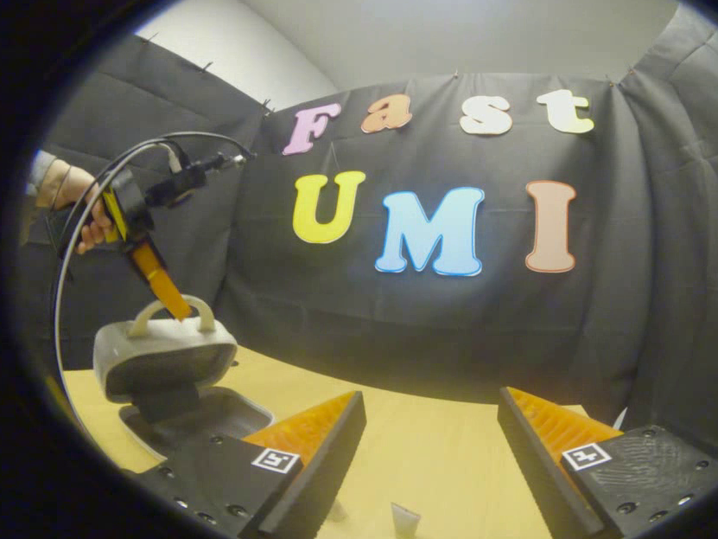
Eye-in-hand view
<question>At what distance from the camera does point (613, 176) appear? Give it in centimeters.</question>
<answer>49.1 cm</answer>
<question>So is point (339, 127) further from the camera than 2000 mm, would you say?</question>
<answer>no</answer>
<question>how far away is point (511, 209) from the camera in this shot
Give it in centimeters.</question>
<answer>65.3 cm</answer>
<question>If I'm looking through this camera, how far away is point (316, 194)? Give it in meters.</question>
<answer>0.995 m</answer>
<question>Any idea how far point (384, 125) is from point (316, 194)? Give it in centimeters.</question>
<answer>38.8 cm</answer>
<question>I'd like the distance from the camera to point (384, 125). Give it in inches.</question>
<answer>35.3 in</answer>
